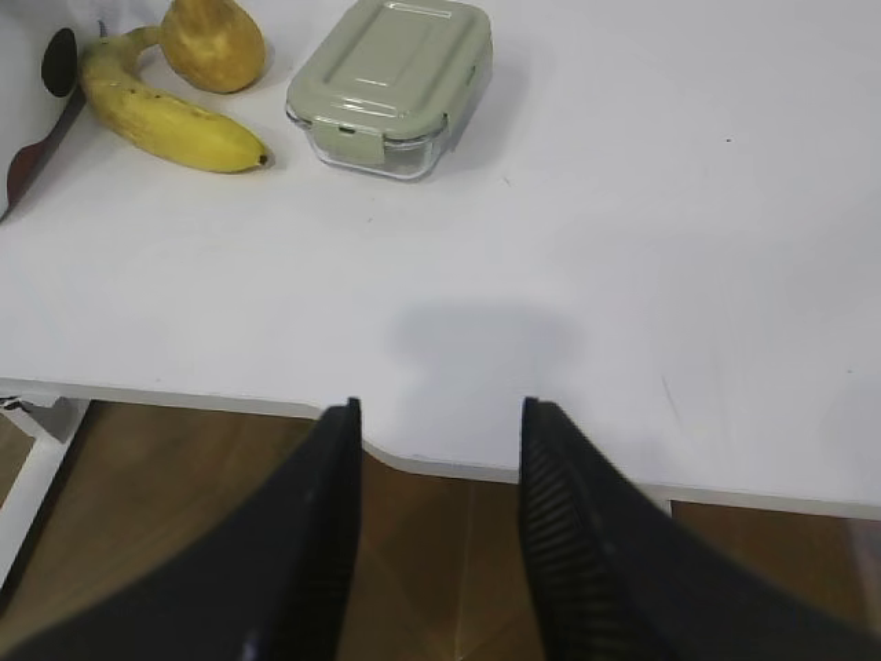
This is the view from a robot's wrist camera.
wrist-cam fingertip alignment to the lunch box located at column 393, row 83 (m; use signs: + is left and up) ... (0.021, 0.025)
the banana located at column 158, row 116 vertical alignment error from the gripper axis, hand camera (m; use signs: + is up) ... 0.002
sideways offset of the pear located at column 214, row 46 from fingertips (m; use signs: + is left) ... 0.147
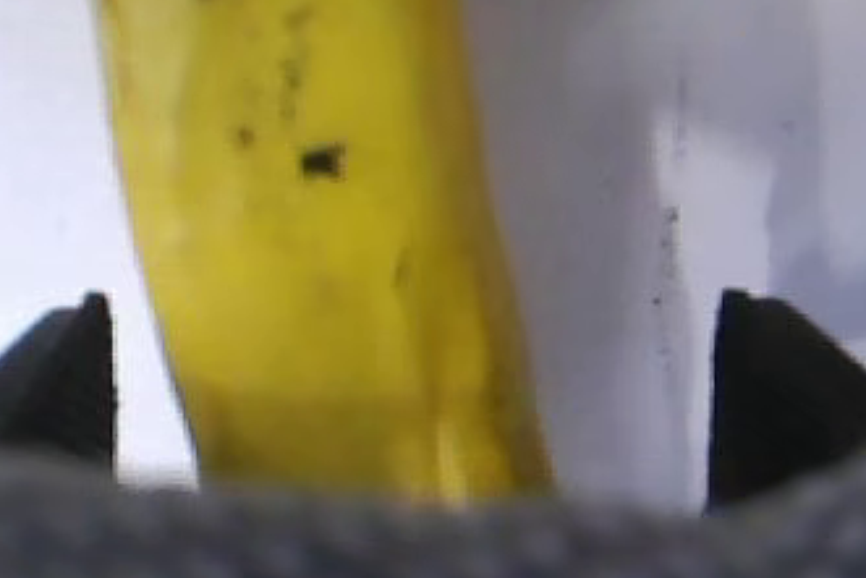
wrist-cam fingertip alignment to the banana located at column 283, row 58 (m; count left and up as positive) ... (0.010, 0.035)
